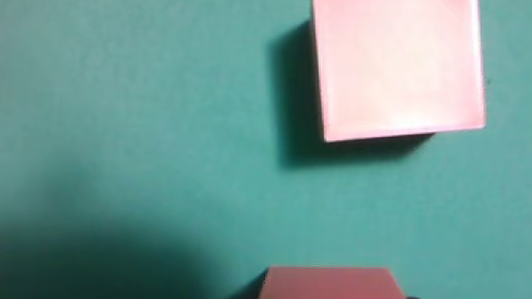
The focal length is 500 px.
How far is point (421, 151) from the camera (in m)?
0.13
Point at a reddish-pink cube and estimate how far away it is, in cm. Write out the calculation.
Pixel: (397, 35)
Edge pixels: (316, 57), (481, 46)
Size in the image = sqrt((481 - 316)**2 + (57 - 46)**2) = 165 px
Physical size ~ 3.1 cm
Distance = focal length * physical size / size in the image = 500 * 3.1 / 165 = 9.4 cm
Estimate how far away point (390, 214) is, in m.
0.13
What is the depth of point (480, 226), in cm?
13.0
